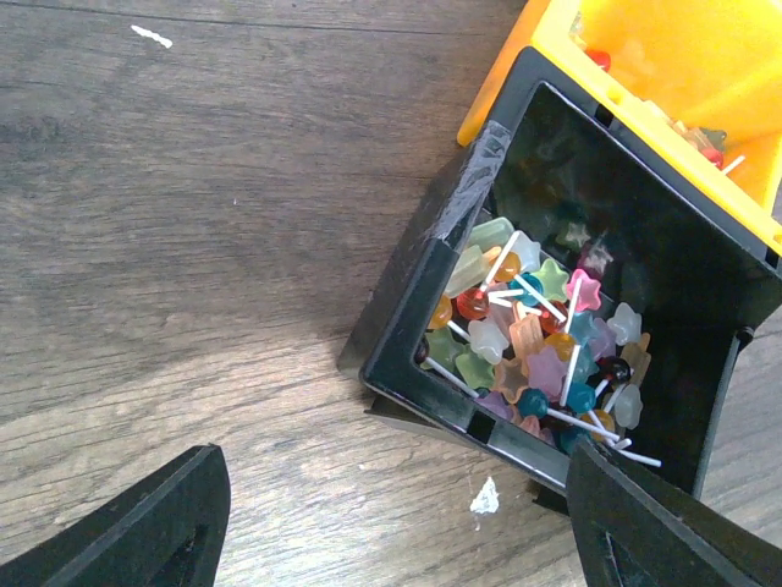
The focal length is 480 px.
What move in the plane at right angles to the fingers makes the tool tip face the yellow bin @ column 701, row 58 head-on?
157 mm to the right and 81 mm up
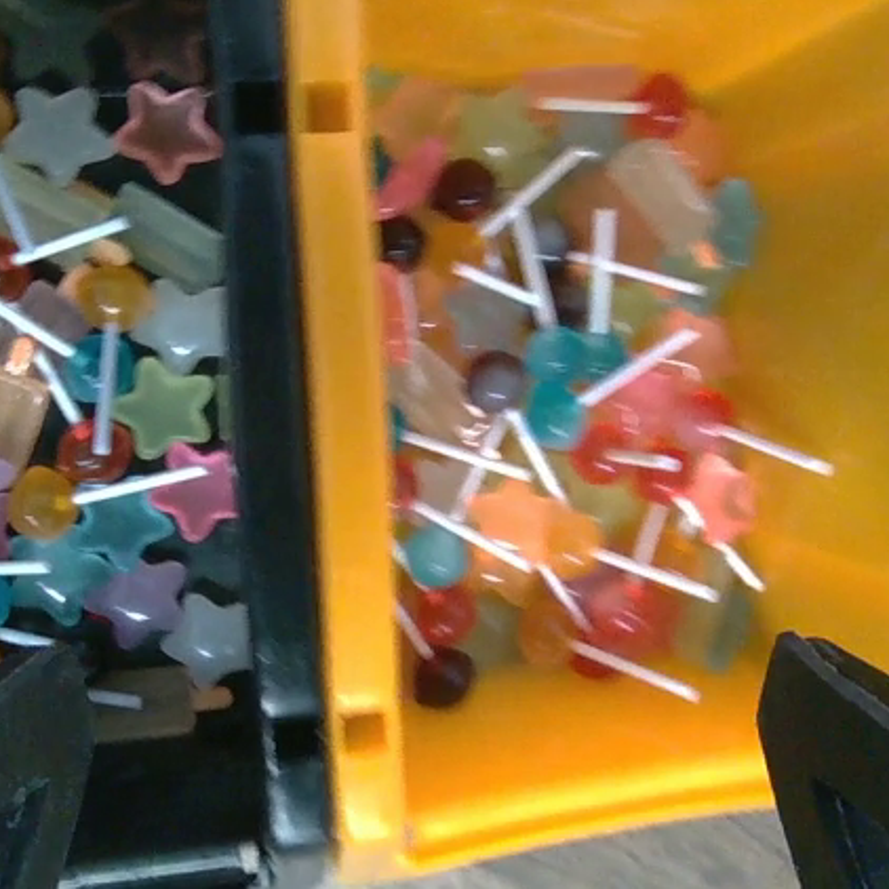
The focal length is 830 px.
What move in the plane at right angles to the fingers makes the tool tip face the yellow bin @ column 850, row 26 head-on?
80 mm to the right and 69 mm up
